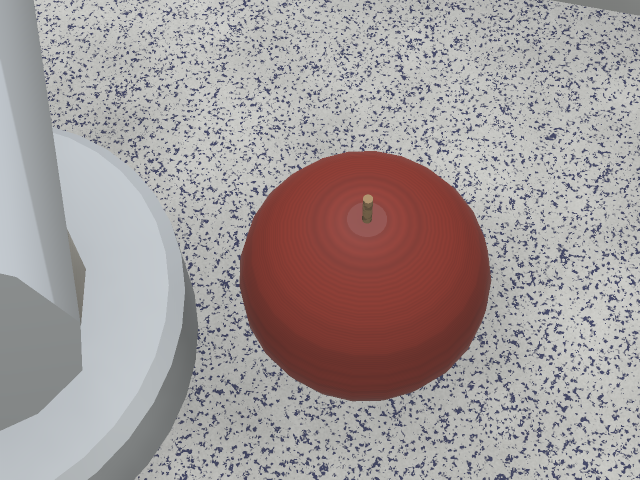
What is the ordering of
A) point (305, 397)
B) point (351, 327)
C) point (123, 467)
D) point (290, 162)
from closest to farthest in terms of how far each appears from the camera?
1. point (351, 327)
2. point (123, 467)
3. point (305, 397)
4. point (290, 162)

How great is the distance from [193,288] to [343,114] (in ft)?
0.278

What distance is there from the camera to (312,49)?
0.340 meters

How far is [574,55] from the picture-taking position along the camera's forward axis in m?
0.336

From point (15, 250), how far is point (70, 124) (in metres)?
0.187

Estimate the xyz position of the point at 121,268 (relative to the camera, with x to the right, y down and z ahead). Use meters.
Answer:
(-0.057, 0.008, 0.259)

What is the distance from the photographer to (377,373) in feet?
0.765

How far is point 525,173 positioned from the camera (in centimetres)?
31.2

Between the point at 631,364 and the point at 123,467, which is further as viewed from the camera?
the point at 631,364

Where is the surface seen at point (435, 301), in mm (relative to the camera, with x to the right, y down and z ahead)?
(29, 16, 229)

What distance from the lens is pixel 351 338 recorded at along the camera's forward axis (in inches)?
8.94

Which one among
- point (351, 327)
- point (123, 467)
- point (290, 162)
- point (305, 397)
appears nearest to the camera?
point (351, 327)

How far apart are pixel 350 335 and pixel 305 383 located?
2.8 cm

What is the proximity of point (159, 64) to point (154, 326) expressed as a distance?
0.126 m

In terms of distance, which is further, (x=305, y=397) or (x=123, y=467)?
(x=305, y=397)

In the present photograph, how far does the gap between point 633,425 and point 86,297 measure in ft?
0.541

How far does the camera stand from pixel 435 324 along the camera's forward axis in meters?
0.230

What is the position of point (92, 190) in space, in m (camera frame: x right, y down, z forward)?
(-0.068, -0.015, 0.272)

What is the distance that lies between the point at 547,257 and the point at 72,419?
157 mm

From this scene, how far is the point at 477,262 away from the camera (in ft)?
0.785

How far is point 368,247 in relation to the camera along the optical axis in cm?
22.7

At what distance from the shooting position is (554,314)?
0.943ft

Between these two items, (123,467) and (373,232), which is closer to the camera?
(373,232)
